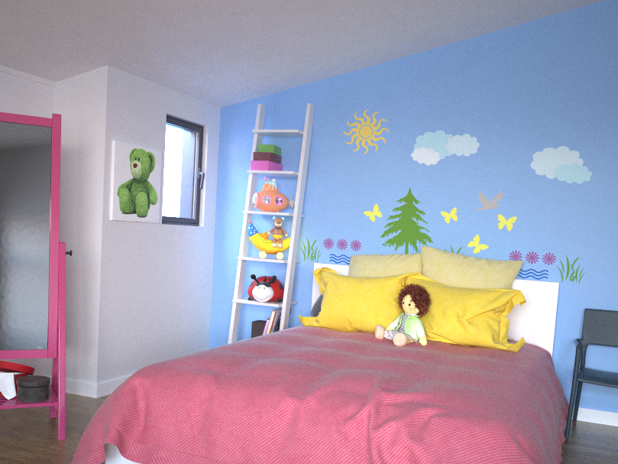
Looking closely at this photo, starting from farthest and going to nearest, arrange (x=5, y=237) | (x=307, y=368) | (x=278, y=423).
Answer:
(x=5, y=237) > (x=307, y=368) > (x=278, y=423)

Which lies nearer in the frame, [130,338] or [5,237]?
[5,237]

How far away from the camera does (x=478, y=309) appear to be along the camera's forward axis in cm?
349

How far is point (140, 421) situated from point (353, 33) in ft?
7.97

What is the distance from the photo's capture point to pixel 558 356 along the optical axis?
13.0 ft

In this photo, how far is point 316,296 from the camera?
4491 millimetres

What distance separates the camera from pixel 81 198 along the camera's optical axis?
3848 mm

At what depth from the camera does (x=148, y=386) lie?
2562 mm

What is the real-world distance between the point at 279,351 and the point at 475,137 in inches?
77.8

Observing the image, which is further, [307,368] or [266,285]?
[266,285]

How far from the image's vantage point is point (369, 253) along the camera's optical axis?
445 cm

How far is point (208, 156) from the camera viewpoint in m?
4.78

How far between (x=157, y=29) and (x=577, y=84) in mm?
2365

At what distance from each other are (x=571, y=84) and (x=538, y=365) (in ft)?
5.57

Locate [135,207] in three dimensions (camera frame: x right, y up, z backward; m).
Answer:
(-1.02, 0.14, -4.03)

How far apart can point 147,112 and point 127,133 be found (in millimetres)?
232

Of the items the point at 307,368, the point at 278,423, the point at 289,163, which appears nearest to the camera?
the point at 278,423

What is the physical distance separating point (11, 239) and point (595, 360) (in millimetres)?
3216

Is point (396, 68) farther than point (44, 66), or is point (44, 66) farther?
point (396, 68)

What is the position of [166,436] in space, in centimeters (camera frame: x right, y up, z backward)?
(-52, -75, -243)

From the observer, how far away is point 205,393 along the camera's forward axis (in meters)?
2.49

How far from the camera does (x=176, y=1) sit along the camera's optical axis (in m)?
3.16

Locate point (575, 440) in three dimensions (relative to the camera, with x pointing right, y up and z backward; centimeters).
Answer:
(141, -110, -348)
